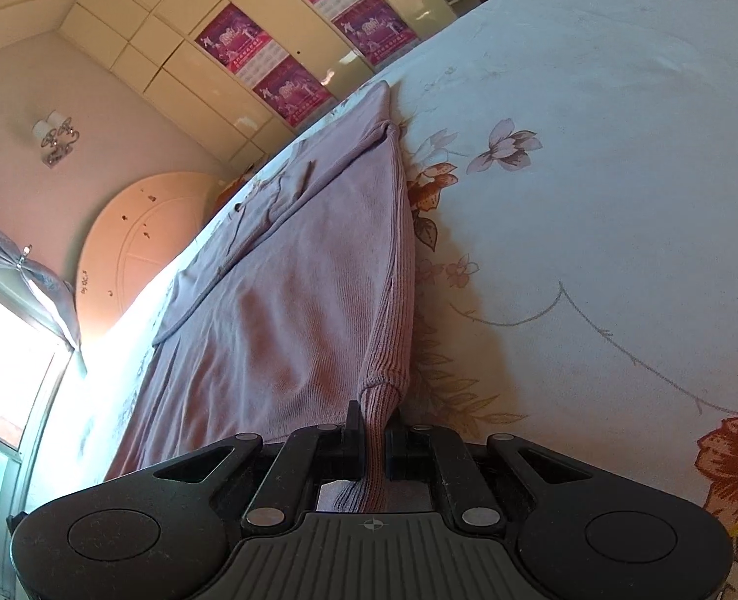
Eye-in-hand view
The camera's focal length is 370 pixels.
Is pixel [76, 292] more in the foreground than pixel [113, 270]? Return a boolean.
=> True
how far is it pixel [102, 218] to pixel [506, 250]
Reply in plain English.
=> Looks like 1.93 m.
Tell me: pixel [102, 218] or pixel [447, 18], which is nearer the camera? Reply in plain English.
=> The nearer one is pixel [102, 218].
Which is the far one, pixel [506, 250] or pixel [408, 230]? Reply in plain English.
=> pixel [408, 230]
